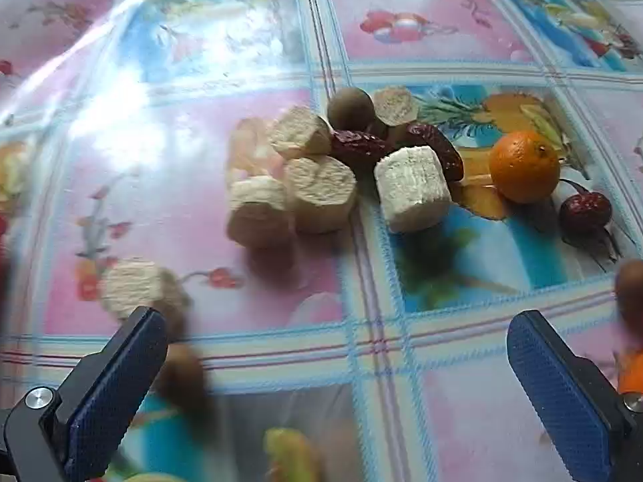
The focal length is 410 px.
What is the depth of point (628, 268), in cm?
13.9
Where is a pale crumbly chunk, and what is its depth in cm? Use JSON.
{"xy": [321, 187], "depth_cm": 15.8}
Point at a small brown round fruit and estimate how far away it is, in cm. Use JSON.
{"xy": [636, 286], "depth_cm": 13.4}
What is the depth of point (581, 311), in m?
0.149
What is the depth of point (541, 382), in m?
0.087
